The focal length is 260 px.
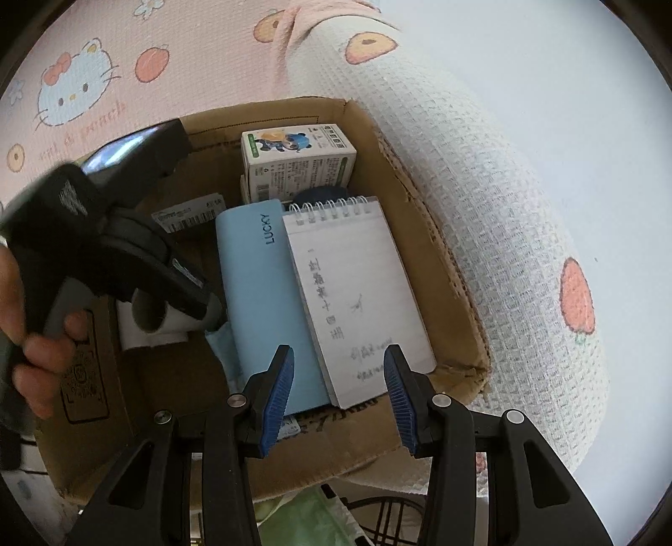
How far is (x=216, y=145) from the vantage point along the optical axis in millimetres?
178

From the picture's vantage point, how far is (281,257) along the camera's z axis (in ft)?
0.592

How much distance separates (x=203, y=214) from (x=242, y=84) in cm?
23.5

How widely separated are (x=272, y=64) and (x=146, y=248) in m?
0.358

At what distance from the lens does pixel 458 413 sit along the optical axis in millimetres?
63

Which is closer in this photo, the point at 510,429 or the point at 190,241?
the point at 510,429

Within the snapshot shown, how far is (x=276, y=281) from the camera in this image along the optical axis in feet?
0.573

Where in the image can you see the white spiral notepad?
(357, 294)

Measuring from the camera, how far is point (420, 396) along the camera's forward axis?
73 millimetres

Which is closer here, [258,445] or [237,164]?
[258,445]

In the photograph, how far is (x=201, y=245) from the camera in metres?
0.257

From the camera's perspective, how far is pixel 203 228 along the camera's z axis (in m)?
0.248

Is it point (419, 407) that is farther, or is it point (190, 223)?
point (190, 223)

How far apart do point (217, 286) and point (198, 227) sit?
0.067 m

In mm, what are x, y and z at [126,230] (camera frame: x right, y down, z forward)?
(-99, -24, 90)

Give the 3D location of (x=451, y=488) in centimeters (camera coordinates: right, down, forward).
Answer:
(2.5, 4.5, 3.9)

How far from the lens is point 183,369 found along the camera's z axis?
217 mm

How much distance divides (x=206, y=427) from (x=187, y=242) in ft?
0.811
